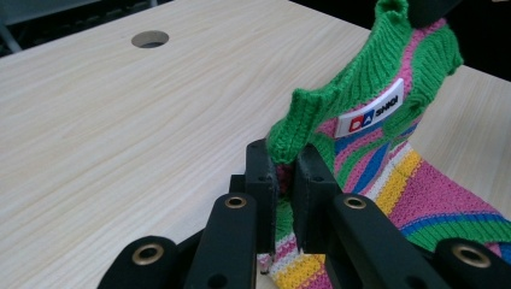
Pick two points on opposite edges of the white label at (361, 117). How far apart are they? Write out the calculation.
Real size ≈ 3.2 cm
Endpoints: (337, 133), (403, 91)
Size in the image = sqrt((403 - 337)^2 + (133 - 91)^2) = 78 px
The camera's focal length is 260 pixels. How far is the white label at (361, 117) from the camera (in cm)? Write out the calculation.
Depth = focal length * real size / size in the image = 260 * 3.2 / 78 = 10.7 cm
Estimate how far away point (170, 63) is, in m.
0.320
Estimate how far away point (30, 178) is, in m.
0.208
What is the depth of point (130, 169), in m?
0.218
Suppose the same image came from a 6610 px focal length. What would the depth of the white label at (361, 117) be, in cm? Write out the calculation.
Depth = focal length * real size / size in the image = 6610 * 3.2 / 78 = 271.2 cm
